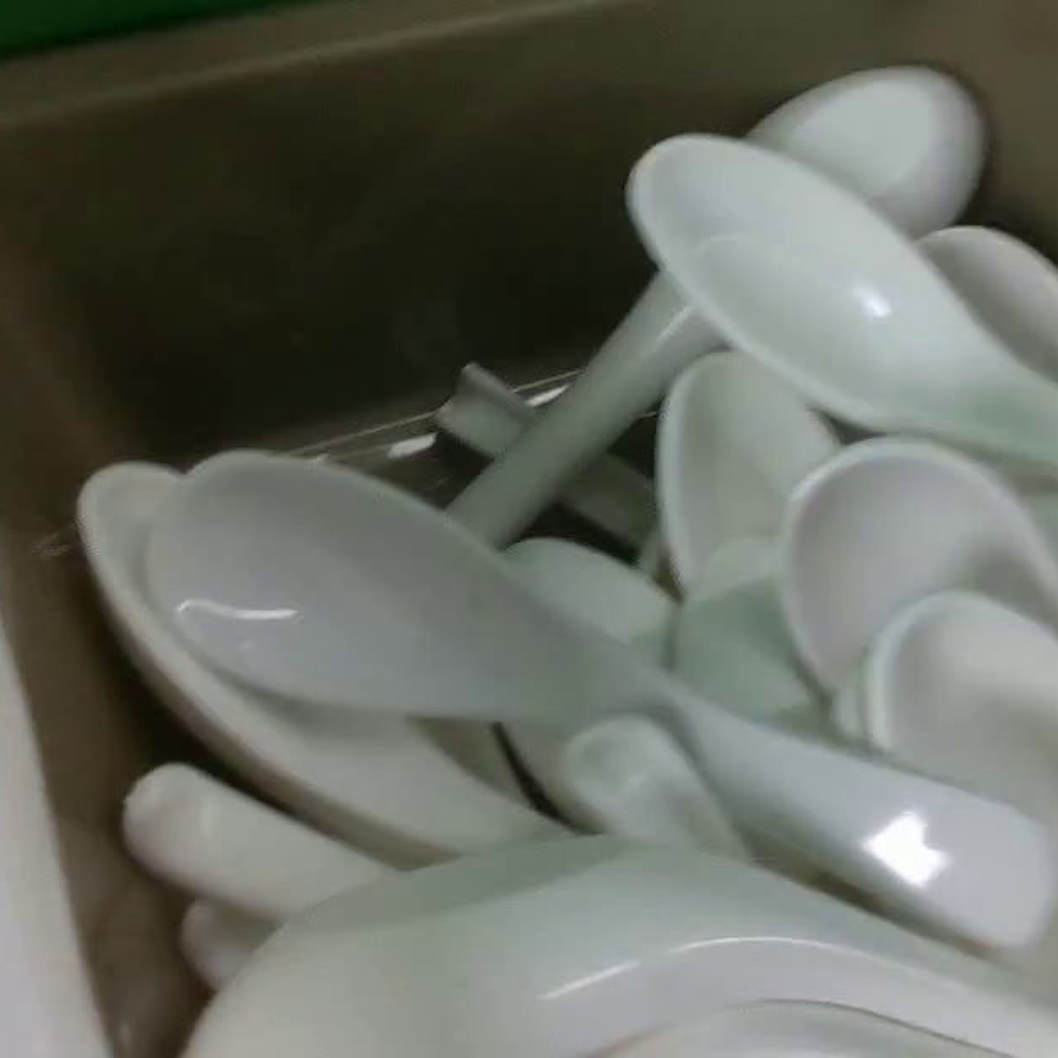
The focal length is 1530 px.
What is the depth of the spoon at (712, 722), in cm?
20.3
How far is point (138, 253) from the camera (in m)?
0.258
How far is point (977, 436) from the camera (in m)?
0.231
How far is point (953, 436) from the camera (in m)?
0.231
